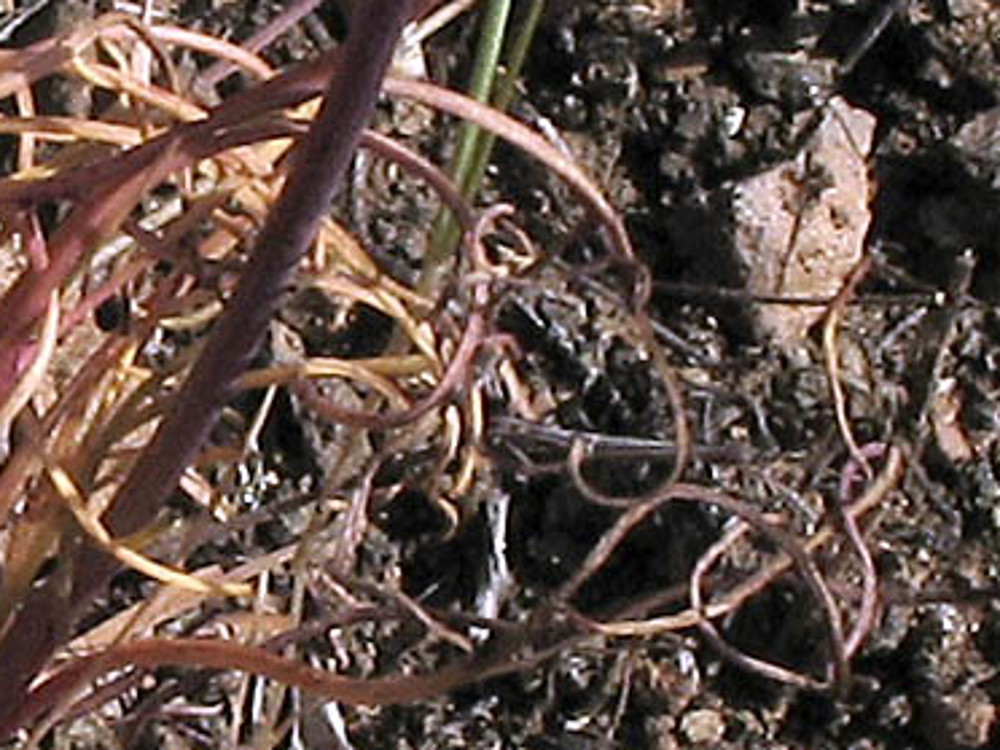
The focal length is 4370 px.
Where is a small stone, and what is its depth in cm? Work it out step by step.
Location: (807, 221)
Opposite edges: (770, 334), (848, 103)
Size in pixels = √((848 − 770)² + (334 − 103)²) = 244 px
Physical size ≈ 2.3 cm
Distance = focal length × physical size / size in pixels = 4370 × 2.3 / 244 = 41.2 cm
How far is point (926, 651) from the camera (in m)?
0.39
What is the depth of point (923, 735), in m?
0.39
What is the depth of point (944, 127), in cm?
41.9
